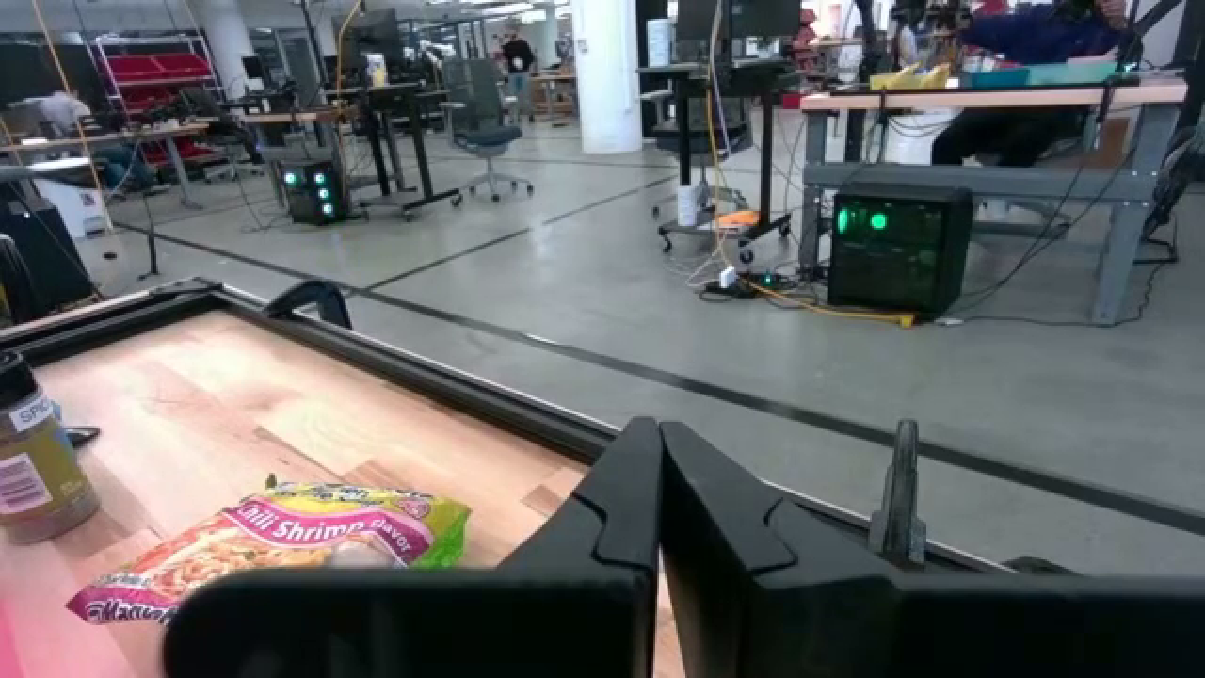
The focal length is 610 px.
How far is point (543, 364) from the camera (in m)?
2.520
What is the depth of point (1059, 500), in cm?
157.2
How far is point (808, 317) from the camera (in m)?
2.733
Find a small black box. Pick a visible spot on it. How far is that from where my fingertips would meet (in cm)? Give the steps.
Where the fingertips would meet: pixel (662, 448), depth ~ 10.9 cm
Small black box: pixel (900, 225), depth ~ 255.1 cm
Forward = object depth - fingertip depth = 255.1 - 10.9 = 244.2 cm
Right of the fingertips ~ 123.7 cm
Down from the fingertips ~ -51.5 cm
Distance = sqrt(forward**2 + right**2 + down**2) = sqrt(244.2**2 + 123.7**2 + (-51.5)**2) = 278.5 cm
